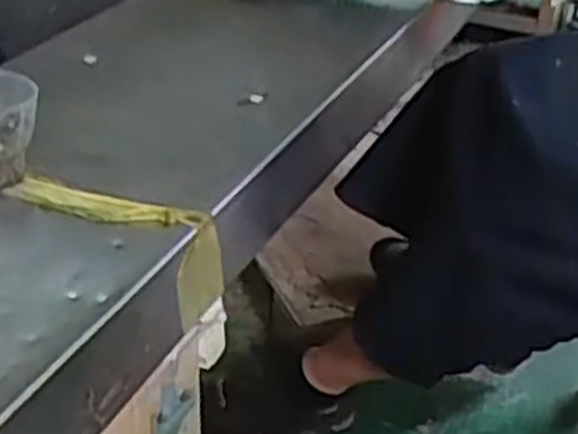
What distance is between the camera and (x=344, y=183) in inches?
45.39

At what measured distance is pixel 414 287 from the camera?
0.980 m

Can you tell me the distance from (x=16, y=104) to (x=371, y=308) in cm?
59.3

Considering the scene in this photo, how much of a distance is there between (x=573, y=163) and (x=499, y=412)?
0.551 metres

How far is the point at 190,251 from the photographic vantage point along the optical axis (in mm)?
472

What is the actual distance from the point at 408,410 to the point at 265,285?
0.303 meters

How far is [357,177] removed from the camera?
3.675 ft

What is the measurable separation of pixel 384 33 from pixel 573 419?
2.437 feet

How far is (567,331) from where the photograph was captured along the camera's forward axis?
982 millimetres

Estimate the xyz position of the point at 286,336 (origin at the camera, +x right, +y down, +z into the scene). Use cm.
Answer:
(-0.3, 17.8, 139.3)

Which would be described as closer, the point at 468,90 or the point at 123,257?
the point at 123,257

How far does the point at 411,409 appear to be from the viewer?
1.337 meters

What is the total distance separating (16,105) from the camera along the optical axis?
0.514 metres

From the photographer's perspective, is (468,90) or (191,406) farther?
(468,90)

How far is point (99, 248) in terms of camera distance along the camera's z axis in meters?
0.461

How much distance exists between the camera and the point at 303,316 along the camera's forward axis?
1391 millimetres

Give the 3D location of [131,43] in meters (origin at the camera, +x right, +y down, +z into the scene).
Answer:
(-0.118, -0.129, 0.699)

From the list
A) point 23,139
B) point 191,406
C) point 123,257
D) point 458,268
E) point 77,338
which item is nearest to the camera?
point 77,338

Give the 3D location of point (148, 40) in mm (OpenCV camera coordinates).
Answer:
(-106, -133, 708)

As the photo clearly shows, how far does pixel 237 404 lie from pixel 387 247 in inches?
13.15

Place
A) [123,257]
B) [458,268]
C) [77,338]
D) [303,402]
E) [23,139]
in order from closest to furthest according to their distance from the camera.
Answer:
[77,338] < [123,257] < [23,139] < [458,268] < [303,402]

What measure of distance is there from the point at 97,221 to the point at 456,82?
548 millimetres

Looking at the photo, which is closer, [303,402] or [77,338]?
[77,338]
